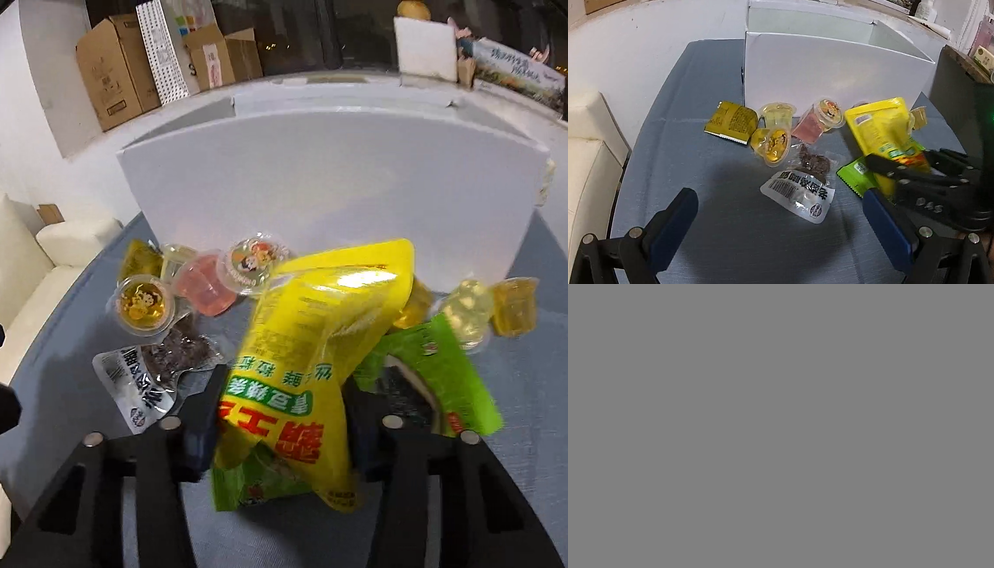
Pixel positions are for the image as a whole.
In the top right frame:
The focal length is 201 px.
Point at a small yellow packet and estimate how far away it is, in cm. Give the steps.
Pixel: (733, 120)
Opposite edges: (727, 139), (738, 104)
Span in the image = √((738 - 727)² + (139 - 104)²) = 37 px
Actual span ≈ 4.3 cm
Distance from the camera = focal length × actual span / span in the image = 201 × 4.3 / 37 = 23.4 cm
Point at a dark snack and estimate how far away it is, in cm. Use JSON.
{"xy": [813, 163], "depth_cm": 21.6}
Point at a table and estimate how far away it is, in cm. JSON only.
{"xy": [671, 134], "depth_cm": 23.4}
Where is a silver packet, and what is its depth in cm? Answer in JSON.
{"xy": [801, 195], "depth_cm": 18.8}
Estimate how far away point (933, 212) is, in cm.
10.6
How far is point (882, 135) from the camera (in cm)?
20.7
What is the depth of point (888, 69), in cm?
23.4
